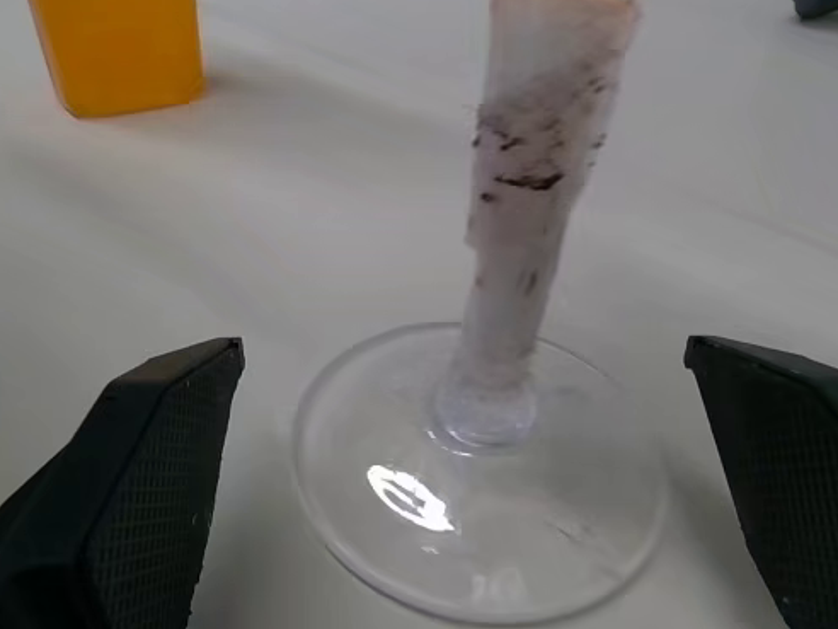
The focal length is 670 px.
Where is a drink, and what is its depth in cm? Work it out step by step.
Location: (113, 4)
Opposite edges: (37, 29), (195, 13)
Span in pixels = sqrt((195 - 37)**2 + (29 - 13)**2) = 159 px
Real span ~ 5.3 cm
Distance from the camera = focal length * real span / span in pixels = 670 * 5.3 / 159 = 22.3 cm
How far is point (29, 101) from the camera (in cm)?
26.3
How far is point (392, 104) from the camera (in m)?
0.265
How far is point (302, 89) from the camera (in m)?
0.278
